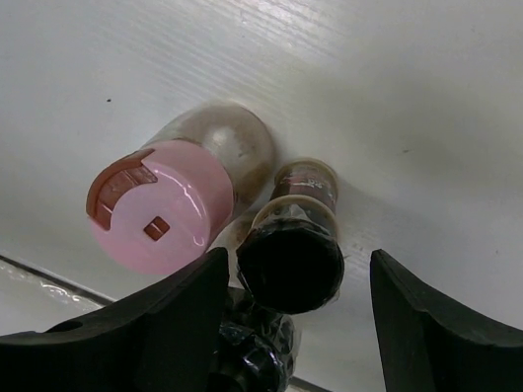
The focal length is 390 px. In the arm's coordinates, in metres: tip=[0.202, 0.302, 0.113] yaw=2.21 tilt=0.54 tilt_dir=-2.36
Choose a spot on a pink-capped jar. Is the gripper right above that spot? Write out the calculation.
Pink-capped jar: pixel (160, 203)
Spot straight below the gripper: (297, 258)
Gap right in the picture ≈ -0.048 m
Gap up in the picture ≈ 0.022 m
Picture right, in the arm's axes = (cos(yaw), sin(yaw)) = (cos(2.21), sin(2.21)) = (-0.597, 0.803)
Picture up, in the arm's axes = (-sin(yaw), cos(yaw)) = (-0.803, -0.597)
Move = gap right × picture right + gap up × picture up = -0.048 × (-0.597, 0.803) + 0.022 × (-0.803, -0.597) = (0.011, -0.052) m
New position = tip + move = (0.202, 0.302) + (0.011, -0.052) = (0.213, 0.250) m
Length of the move = √(0.011² + (-0.052)²) = 0.053 m
Lined up (within 0.02 m)? 0.053 ≥ 0.02, so no
